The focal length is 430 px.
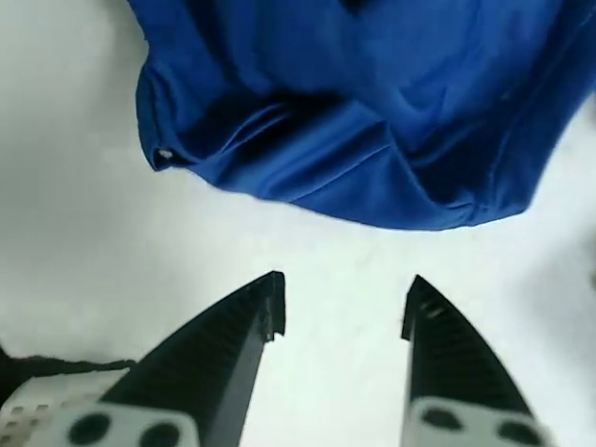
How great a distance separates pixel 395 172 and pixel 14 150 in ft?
0.540

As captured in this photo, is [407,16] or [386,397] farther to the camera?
[386,397]

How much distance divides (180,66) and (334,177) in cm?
8.0

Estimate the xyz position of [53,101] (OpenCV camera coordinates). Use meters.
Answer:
(-0.101, -0.050, 0.182)

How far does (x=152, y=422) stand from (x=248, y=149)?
13.6 cm

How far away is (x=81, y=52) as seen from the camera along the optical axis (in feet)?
0.584

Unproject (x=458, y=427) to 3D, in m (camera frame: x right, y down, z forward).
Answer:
(0.027, 0.034, 0.071)

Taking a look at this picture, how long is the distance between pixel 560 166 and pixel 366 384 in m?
0.146

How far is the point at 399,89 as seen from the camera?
0.620 ft

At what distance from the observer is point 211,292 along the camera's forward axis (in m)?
0.210

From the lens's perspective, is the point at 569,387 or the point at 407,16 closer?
the point at 407,16

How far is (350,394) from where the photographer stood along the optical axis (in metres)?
0.231

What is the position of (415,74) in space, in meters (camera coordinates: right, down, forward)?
(0.051, -0.065, 0.188)

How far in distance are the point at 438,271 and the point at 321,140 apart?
0.089 metres

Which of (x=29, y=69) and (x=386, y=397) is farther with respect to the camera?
(x=386, y=397)

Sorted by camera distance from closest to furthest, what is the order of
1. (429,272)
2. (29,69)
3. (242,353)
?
(242,353) < (29,69) < (429,272)

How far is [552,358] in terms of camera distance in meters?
0.235

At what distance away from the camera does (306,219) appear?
0.204 metres

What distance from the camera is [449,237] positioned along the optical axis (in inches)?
8.33

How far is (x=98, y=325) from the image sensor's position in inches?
8.25

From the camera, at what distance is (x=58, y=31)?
0.175 m

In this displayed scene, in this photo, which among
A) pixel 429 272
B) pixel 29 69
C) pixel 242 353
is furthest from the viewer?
pixel 429 272

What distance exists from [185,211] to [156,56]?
0.217 ft
